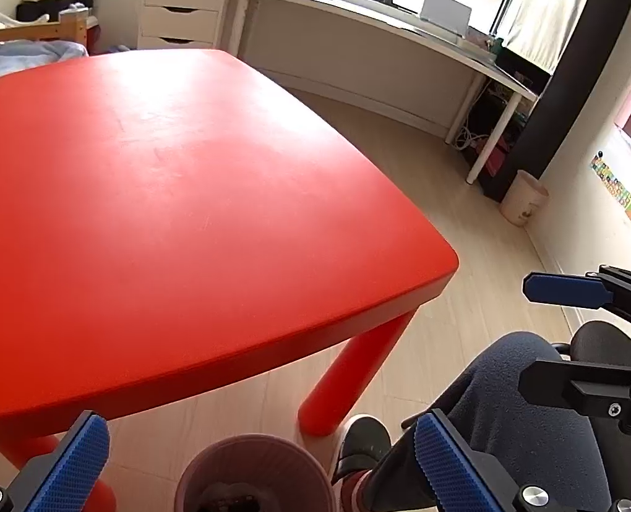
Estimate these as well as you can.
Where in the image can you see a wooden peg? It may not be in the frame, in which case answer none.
none

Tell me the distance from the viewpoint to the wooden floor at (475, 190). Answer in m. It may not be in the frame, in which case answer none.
1.829

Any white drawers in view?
yep

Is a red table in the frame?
yep

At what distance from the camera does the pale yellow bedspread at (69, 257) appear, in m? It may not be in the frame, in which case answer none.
none

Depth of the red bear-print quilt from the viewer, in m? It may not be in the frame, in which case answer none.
none

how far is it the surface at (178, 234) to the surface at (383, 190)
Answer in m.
0.264

